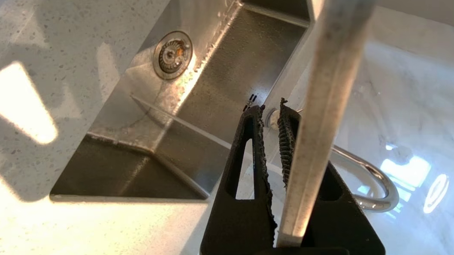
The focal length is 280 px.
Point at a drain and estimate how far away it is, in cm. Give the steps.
Position in the image: (173, 48)
Endpoints: (161, 77), (183, 32)
Size in pixels = sqrt((183 - 161)^2 + (77 - 32)^2) = 50 px
Real size: about 11.7 cm
Depth = focal length * real size / size in pixels = 280 * 11.7 / 50 = 65.5 cm
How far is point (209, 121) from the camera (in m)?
0.709
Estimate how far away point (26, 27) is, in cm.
20.6
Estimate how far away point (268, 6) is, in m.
0.730
